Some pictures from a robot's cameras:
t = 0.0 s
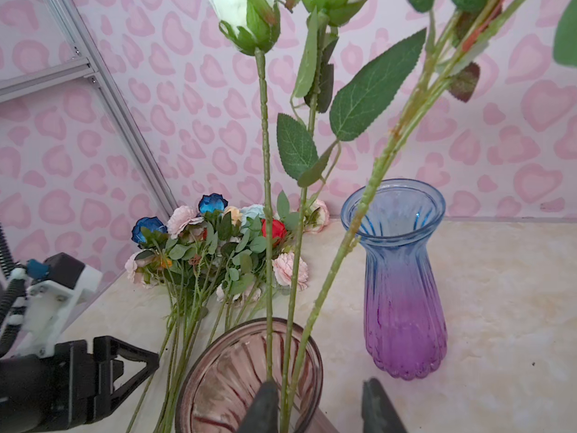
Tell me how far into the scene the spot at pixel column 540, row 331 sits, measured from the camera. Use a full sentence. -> The camera sees the spot at pixel column 540, row 331 at a depth of 36.9 cm.
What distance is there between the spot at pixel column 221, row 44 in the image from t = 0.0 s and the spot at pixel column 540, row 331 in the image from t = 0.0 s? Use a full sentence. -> As the crow flies, the spot at pixel column 221, row 44 in the image from t = 0.0 s to the spot at pixel column 540, row 331 in the image from t = 0.0 s is 69.5 cm.
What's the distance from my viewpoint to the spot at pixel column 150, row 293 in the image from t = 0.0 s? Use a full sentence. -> The range from the camera to the spot at pixel column 150, row 293 in the image from t = 0.0 s is 67.6 cm.
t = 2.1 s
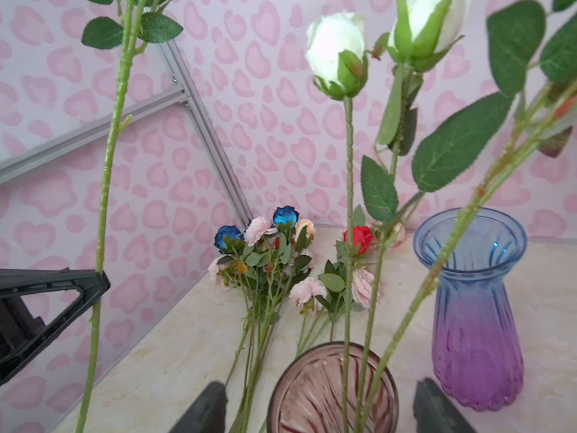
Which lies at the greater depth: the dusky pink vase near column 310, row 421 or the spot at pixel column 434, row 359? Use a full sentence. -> In this photo, of the dusky pink vase near column 310, row 421 and the spot at pixel column 434, row 359, the more distant one is the spot at pixel column 434, row 359.
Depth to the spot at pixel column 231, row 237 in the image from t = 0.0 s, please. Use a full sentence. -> Relative to the camera, the spot at pixel column 231, row 237 in the image from t = 0.0 s sits at a depth of 64.9 cm.
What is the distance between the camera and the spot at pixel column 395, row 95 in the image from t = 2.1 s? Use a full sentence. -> The estimated depth of the spot at pixel column 395, row 95 in the image from t = 2.1 s from the camera is 20.4 cm.
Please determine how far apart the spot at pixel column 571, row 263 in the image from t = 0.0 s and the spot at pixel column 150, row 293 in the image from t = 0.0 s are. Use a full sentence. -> The spot at pixel column 150, row 293 in the image from t = 0.0 s lies at a distance from the spot at pixel column 571, row 263 in the image from t = 0.0 s of about 75.8 cm.
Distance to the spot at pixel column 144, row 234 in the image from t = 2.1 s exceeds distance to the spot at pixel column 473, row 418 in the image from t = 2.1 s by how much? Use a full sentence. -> The extra depth of the spot at pixel column 144, row 234 in the image from t = 2.1 s over the spot at pixel column 473, row 418 in the image from t = 2.1 s is 45.6 cm.
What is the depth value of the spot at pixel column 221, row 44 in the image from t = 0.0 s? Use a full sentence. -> The camera is separated from the spot at pixel column 221, row 44 in the image from t = 0.0 s by 63.3 cm.
